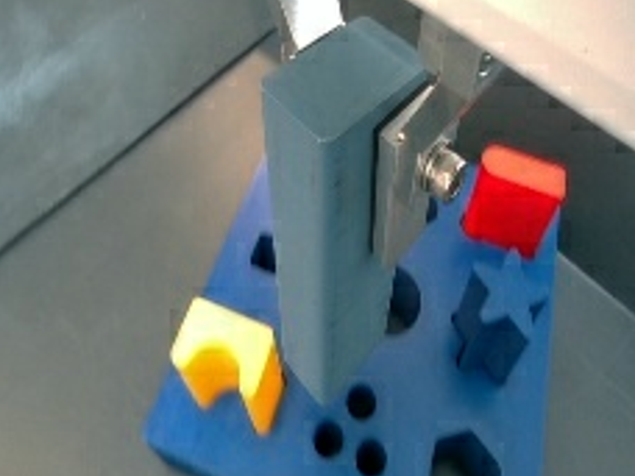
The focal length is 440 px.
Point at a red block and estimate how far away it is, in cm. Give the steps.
Pixel: (513, 196)
Opposite edges: (473, 186), (551, 214)
Size in the image = √((551 − 473)² + (214 − 186)²) = 83 px
Real size ≈ 5.1 cm
Depth = focal length × real size ÷ size in the image = 440 × 5.1 ÷ 83 = 27.0 cm
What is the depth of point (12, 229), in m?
0.37
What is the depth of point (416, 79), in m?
0.11
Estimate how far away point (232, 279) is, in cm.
30.2
